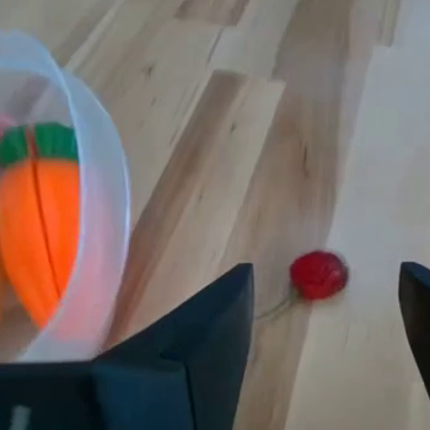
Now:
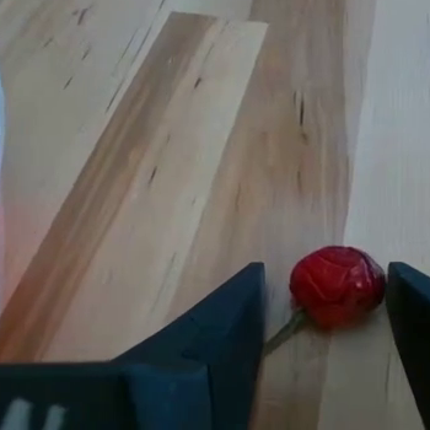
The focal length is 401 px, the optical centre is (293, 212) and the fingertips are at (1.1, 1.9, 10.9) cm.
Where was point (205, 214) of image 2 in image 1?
[236, 225]
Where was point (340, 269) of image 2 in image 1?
[322, 264]
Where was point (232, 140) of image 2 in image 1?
[256, 173]
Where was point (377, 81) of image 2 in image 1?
[362, 134]
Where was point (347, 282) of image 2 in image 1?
[325, 272]
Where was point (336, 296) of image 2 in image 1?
[318, 280]
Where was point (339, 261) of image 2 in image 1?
[321, 259]
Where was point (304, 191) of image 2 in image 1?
[303, 211]
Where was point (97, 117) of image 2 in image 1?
[163, 151]
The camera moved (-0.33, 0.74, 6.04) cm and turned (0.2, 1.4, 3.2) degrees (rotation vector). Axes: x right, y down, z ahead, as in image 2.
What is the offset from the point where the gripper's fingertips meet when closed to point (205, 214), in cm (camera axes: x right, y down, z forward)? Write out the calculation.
Match in image 1: (236, 225)
Lens distortion: small
Without the rotation = (236, 225) rotated by (-0.2, -1.4, -3.2) degrees = (227, 230)
Disparity in x = 227 - 205 = 22 px
Pixels from centre = 227 - 293 = -66 px
Depth = (focal length × move right - pixels from centre × move ahead) / disparity = (401 × (-0.33) - (-66) × 6.04) / 22 = (-132.33 - (-398.64)) / 22 = 266.31 / 22 = 12.1 cm
Right of the camera = (x - centre x) × depth / focal length = (205 - 293) × 12.1 / 401 = -2.7 cm
Down from the camera = (y - centre y) × depth / focal length = (214 - 212) × 12.1 / 401 = 0.1 cm
From the fingertips = (right, down, depth) - fingertips = (-2.7, 0.1, 12.1) - (1.1, 1.9, 10.9) = (-3.8, -1.8, 1.2) cm
Would closing now pinch that exact spot? no
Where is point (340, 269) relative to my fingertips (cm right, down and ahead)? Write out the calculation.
Match in image 1: (322, 264)
Lens distortion: small
Without the rotation = (322, 264) rotated by (-0.2, -1.4, -3.2) degrees = (315, 264)
Disparity in x = 315 - 340 = -25 px
Pixels from centre = 315 - 293 = 22 px
Depth = (focal length × move right - pixels from centre × move ahead) / disparity = (401 × (-0.33) - 22 × 6.04) / (-25) = (-132.33 - 132.88) / (-25) = -265.21 / (-25) = 10.6 cm
Right of the camera = (x - centre x) × depth / focal length = (340 - 293) × 10.6 / 401 = 1.2 cm
Down from the camera = (y - centre y) × depth / focal length = (269 - 212) × 10.6 / 401 = 1.5 cm
From the fingertips = (right, down, depth) - fingertips = (1.2, 1.5, 10.6) - (1.1, 1.9, 10.9) = (0.1, -0.4, -0.3) cm
Would closing now pinch that exact spot? yes
